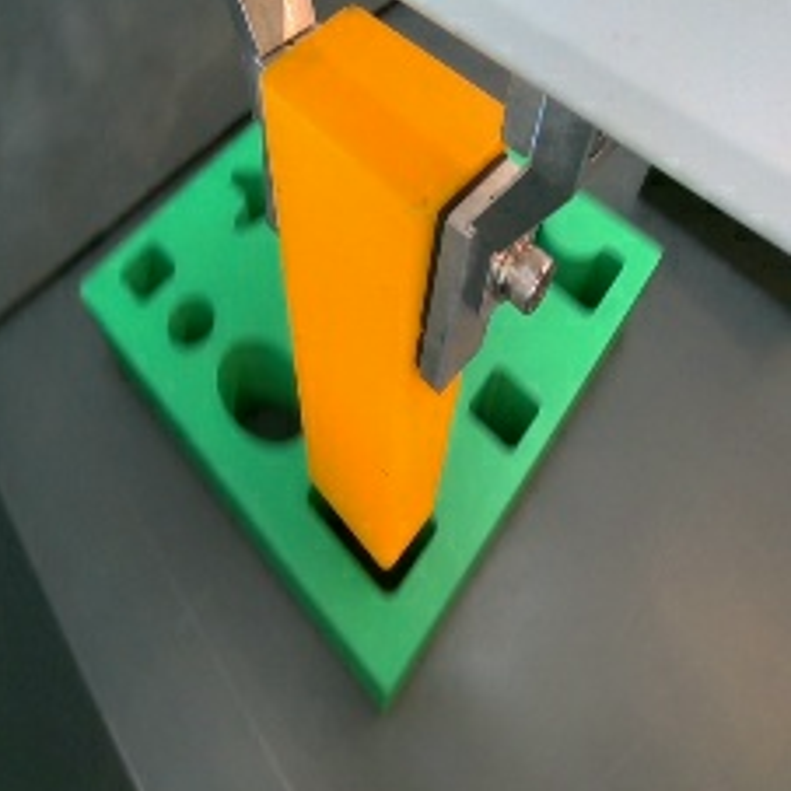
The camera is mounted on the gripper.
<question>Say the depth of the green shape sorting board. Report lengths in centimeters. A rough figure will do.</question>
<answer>~30 centimeters</answer>
